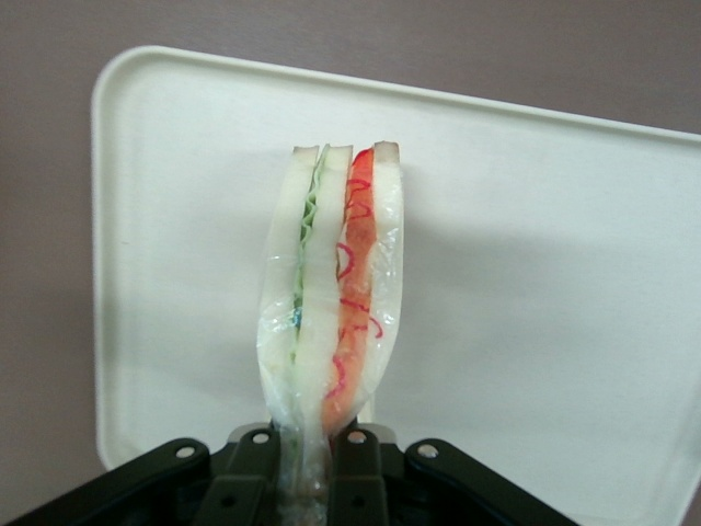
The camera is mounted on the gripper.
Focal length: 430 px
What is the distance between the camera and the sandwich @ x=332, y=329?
13.1 centimeters
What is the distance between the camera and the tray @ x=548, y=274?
24.2 centimeters
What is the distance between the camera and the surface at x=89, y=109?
22.4 centimeters
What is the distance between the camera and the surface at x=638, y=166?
22.5 centimeters
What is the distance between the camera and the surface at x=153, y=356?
26.0 centimeters
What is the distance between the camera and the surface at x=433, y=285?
24.5 centimeters
